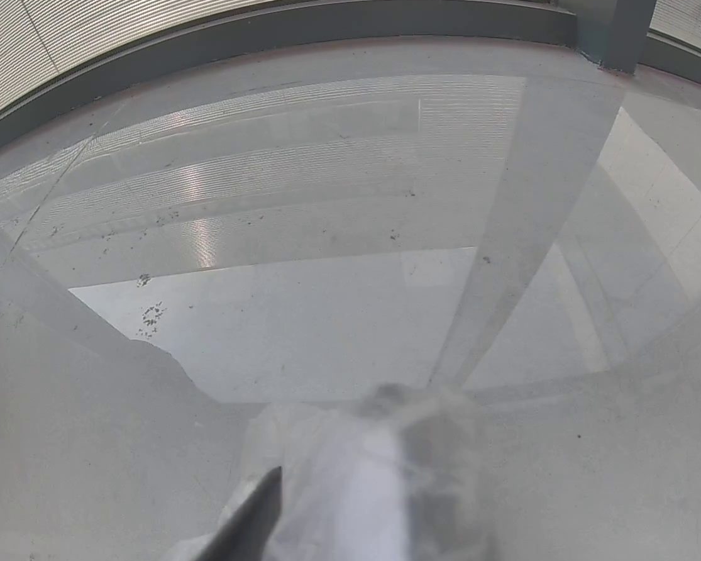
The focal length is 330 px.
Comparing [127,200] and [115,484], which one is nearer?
[115,484]

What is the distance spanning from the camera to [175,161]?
257mm

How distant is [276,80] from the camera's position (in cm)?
35.1

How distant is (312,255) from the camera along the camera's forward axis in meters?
0.176

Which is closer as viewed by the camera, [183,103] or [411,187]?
[411,187]

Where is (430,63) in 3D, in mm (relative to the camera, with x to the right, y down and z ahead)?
(100, -267, 357)

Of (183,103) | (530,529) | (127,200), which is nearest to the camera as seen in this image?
(530,529)

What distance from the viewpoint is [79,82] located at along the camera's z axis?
0.405m

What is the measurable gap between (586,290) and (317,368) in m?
0.141

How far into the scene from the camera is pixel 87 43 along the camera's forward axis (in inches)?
15.42

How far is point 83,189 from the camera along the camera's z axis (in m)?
0.258

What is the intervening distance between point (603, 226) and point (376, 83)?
0.842 ft

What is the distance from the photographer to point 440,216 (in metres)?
0.187

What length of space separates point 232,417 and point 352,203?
0.138m

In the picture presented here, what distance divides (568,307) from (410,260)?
0.083m

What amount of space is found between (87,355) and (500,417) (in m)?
0.208

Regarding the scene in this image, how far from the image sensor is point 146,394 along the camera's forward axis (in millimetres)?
131

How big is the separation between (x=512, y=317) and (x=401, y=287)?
55 millimetres

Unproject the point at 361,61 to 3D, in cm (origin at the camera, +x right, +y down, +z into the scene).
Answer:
(1.5, -27.4, 37.0)

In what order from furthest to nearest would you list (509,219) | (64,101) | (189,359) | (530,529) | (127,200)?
(64,101) > (127,200) > (509,219) > (189,359) > (530,529)

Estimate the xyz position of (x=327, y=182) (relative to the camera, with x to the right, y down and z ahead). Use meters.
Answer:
(-0.015, -0.066, 0.214)

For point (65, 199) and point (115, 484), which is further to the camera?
point (65, 199)

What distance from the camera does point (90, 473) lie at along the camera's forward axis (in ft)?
0.352
